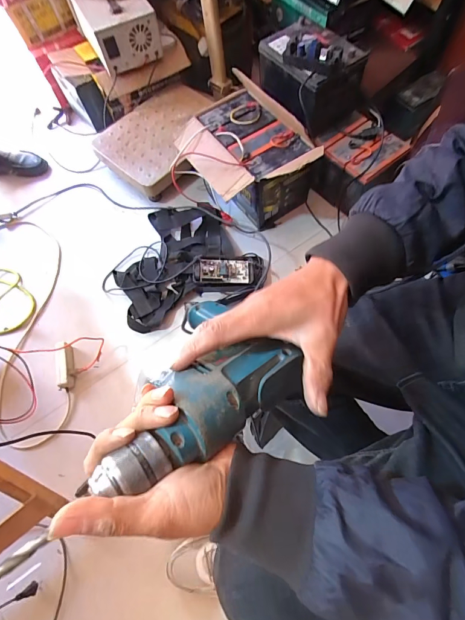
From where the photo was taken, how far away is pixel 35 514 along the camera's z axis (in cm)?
70.1

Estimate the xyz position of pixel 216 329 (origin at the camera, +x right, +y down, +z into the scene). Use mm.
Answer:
(-13, 17, 294)

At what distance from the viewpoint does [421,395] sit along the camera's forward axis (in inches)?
15.76

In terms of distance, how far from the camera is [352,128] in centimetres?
95.3

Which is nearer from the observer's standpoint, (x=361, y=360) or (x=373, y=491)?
(x=373, y=491)

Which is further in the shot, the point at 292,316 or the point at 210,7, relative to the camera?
the point at 210,7

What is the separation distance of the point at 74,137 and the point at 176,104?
1.195ft

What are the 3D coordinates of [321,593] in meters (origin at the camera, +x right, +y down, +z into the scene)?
(0.060, 0.190, 0.226)

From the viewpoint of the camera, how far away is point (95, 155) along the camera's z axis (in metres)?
1.147

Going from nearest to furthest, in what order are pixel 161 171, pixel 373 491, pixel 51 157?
pixel 373 491, pixel 161 171, pixel 51 157

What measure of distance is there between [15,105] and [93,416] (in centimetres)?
117.0

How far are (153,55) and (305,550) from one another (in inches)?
52.23

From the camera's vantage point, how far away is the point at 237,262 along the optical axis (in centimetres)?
95.7

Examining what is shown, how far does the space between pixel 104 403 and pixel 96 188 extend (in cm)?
71.4

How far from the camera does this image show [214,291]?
963 millimetres

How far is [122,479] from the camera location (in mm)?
234

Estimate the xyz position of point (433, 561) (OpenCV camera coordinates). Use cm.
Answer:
(12.8, 16.0, 21.2)

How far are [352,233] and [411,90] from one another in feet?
3.371

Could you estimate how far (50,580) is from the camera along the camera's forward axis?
732 mm

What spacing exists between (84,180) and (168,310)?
627 millimetres

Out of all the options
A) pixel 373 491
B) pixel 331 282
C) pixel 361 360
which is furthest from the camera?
pixel 361 360

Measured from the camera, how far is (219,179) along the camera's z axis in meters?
0.909

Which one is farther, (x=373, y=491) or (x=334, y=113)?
(x=334, y=113)
